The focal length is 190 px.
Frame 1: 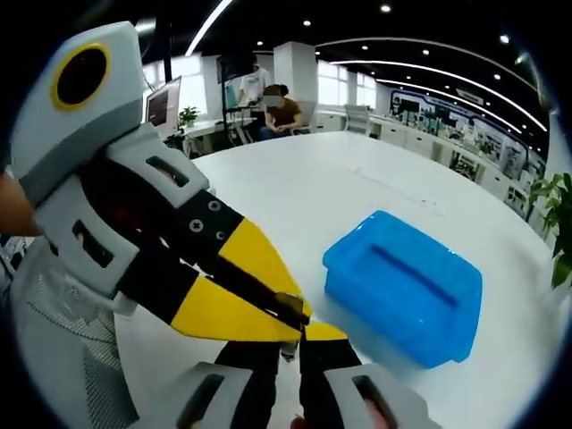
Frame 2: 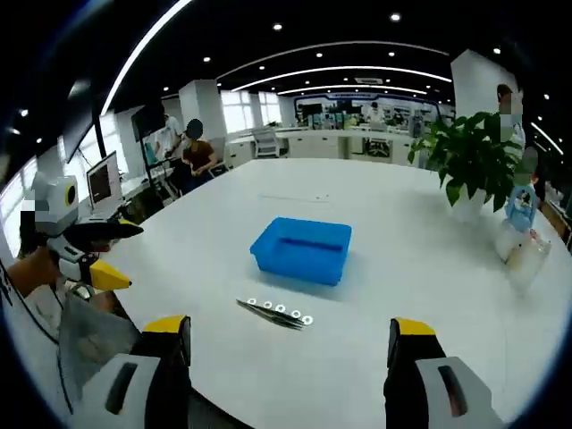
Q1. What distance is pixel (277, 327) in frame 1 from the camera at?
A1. 6.0 cm from the camera.

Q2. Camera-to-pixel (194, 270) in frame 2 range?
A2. Its depth is about 48.4 cm.

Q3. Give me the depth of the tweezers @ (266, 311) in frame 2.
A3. The depth is 34.0 cm.

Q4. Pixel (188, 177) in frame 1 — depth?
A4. That's 7.2 cm.

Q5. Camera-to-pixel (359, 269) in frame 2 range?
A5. Estimated at 42.9 cm.

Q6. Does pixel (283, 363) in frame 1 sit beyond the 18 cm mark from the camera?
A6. no

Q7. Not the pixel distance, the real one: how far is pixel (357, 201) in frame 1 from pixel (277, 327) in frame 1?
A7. Straight line: 32.7 cm.

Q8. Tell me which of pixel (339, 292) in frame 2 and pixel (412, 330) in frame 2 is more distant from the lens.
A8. It's pixel (339, 292) in frame 2.

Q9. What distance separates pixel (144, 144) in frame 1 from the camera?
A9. Close to 6.4 cm.

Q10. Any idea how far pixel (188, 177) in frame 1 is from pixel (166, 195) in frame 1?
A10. Looks like 1.5 cm.

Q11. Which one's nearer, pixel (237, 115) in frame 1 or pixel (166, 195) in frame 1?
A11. The nearer one is pixel (166, 195) in frame 1.

